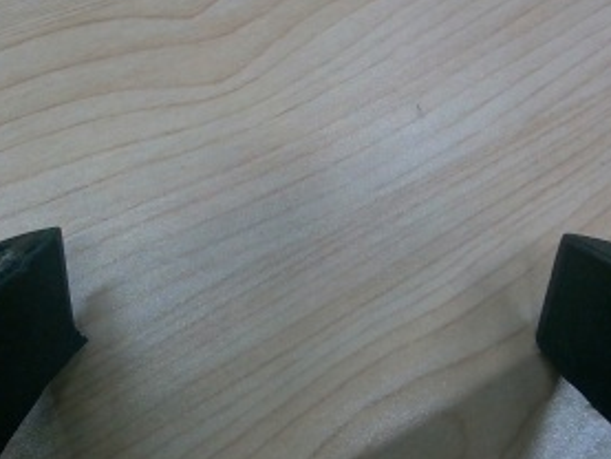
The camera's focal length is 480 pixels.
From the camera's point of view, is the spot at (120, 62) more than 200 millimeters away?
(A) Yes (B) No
B
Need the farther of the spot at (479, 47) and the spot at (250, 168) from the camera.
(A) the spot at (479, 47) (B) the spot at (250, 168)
A
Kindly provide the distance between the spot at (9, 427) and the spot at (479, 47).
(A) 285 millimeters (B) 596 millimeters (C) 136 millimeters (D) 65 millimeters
C
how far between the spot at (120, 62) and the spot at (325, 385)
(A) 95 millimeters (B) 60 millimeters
A
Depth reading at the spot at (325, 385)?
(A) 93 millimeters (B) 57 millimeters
A
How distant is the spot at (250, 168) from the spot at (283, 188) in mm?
9 millimeters
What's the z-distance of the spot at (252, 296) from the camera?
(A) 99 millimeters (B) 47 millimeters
A
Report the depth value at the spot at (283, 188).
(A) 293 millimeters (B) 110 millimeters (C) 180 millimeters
B
